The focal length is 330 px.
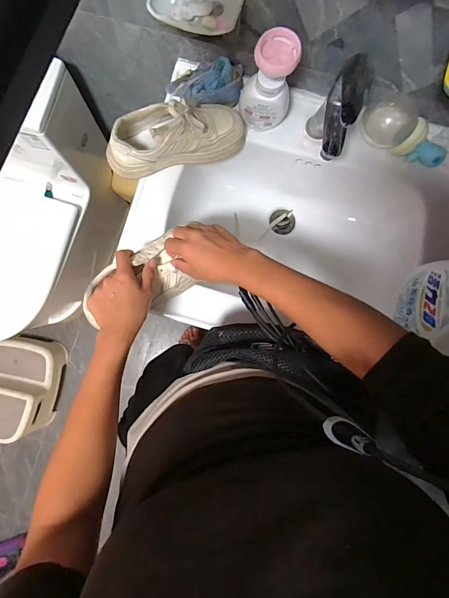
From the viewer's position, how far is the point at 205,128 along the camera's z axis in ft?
1.721

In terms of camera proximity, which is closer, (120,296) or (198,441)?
(198,441)

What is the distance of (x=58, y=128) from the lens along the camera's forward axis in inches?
25.58

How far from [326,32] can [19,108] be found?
479mm

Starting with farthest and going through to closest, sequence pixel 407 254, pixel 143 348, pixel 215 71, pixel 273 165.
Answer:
pixel 143 348 → pixel 273 165 → pixel 407 254 → pixel 215 71

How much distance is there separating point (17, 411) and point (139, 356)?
16.78 inches

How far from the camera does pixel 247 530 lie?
0.716ft

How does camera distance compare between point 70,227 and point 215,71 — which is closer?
point 215,71

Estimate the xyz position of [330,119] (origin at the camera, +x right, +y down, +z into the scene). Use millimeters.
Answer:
(162, -279, 504)

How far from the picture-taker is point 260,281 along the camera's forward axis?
414mm

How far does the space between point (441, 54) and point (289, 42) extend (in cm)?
22.2

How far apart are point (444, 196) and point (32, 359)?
1241 millimetres

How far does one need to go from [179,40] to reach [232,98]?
13.7cm

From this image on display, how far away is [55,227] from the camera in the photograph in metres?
0.860

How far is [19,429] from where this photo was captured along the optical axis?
1.023 m

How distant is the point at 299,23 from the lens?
46.8cm

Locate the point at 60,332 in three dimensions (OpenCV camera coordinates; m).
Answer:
(-0.649, 0.128, 1.269)

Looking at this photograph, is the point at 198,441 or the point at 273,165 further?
the point at 273,165

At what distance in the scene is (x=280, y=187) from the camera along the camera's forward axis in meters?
0.729

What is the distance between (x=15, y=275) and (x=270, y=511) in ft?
2.951

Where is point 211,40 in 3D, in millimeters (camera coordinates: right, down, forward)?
(-22, -441, 532)

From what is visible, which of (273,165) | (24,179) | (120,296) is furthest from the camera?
(24,179)

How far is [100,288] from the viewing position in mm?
455
